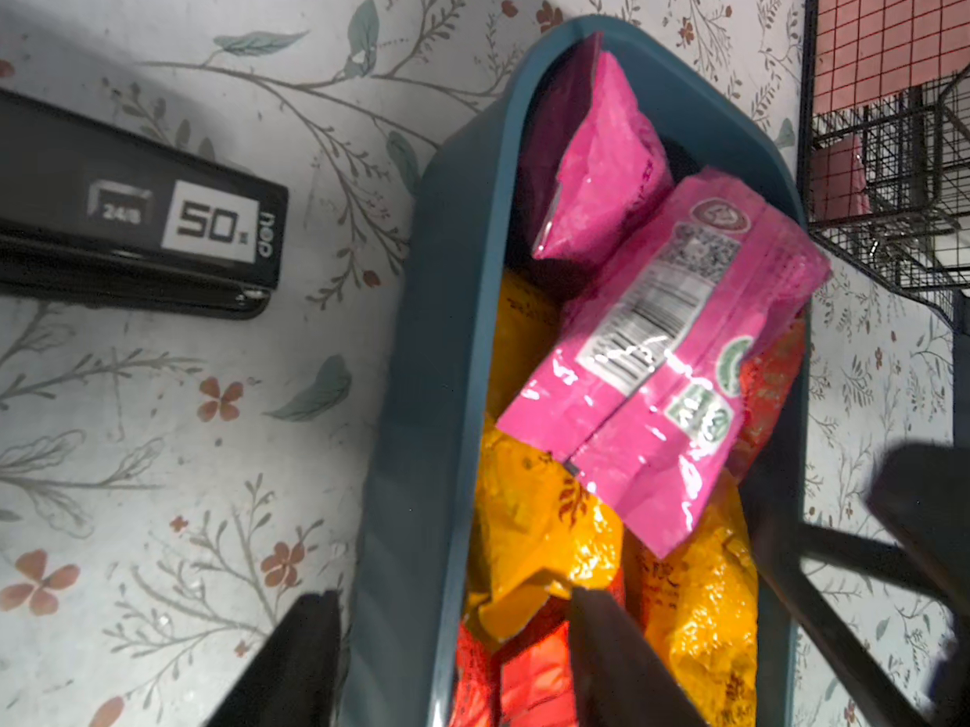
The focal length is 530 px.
what's the side-to-side gap from the fingers to the pink tea bag seen at 674,276
Use meters. The sideways correction needed to align the end effector with the pink tea bag seen at 674,276 is 0.059 m to the right.
How much further along its pointing direction must the tool tip go to reach the level of the pink tea bag seen at 674,276? Use meters. The remaining forward travel before the fingers are even with the pink tea bag seen at 674,276 is 0.064 m.
Would the jaws have to travel up or down in the wrist-cam image to be aimed directly at the pink tea bag seen at 674,276? Per the wrist feed, pointing the jaws at the pink tea bag seen at 674,276 needs a move up.
